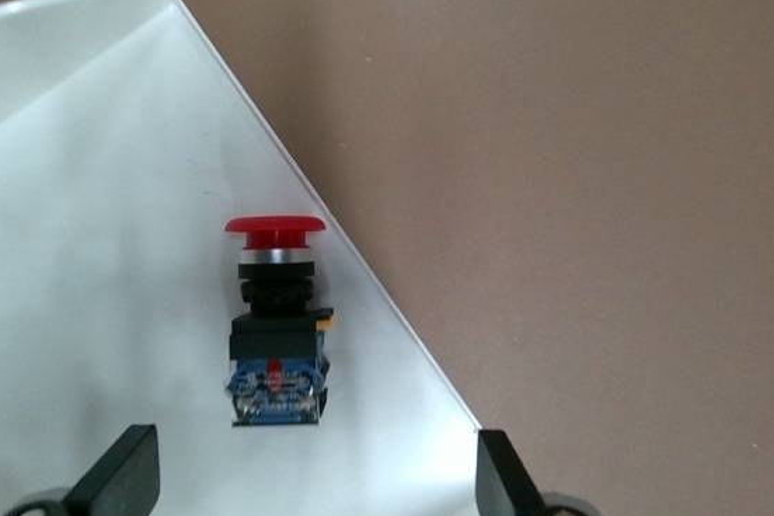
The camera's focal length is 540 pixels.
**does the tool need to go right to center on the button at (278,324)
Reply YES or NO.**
NO

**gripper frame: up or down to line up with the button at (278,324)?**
up

